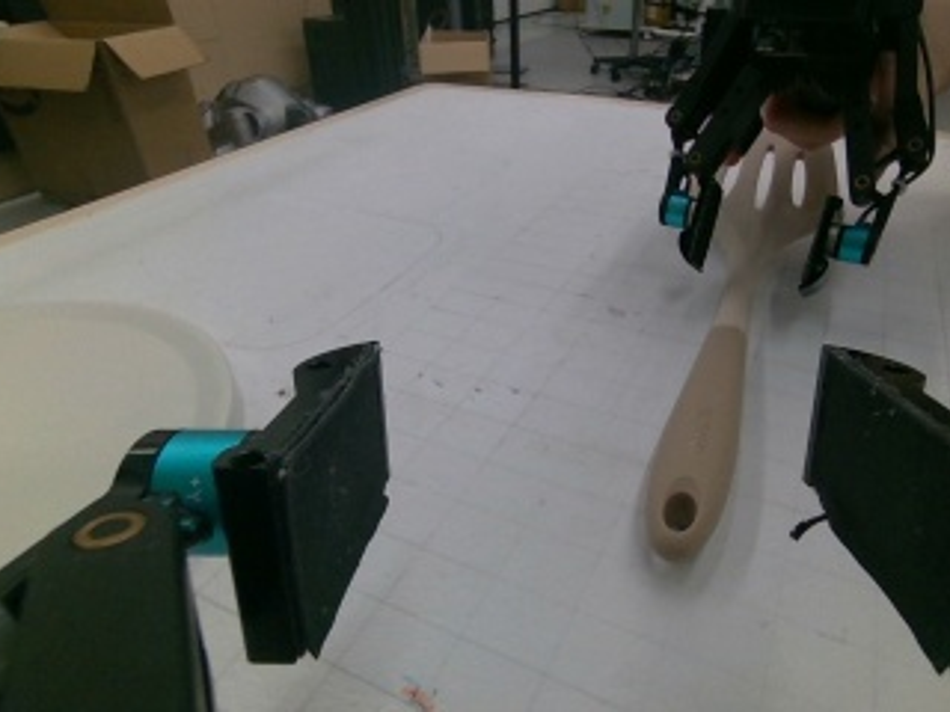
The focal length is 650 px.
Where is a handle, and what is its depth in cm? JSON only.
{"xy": [693, 455], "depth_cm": 19.1}
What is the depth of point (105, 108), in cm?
188.0
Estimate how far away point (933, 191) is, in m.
0.424
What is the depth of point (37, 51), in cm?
179.0
